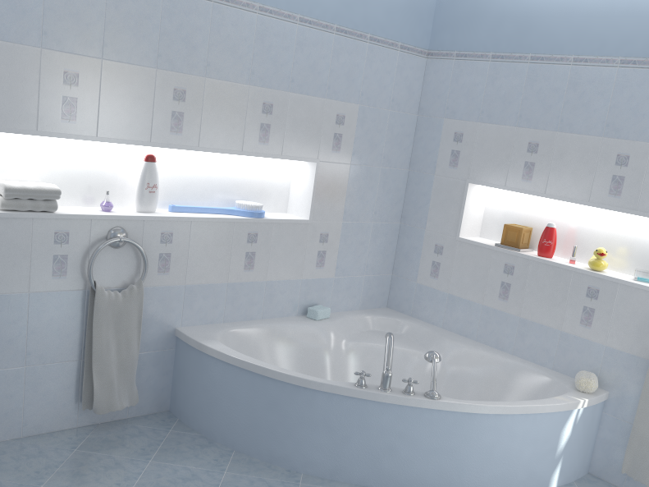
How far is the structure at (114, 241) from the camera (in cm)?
330.5
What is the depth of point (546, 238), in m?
3.896
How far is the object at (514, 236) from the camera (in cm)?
408.2
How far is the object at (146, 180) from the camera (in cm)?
345.2
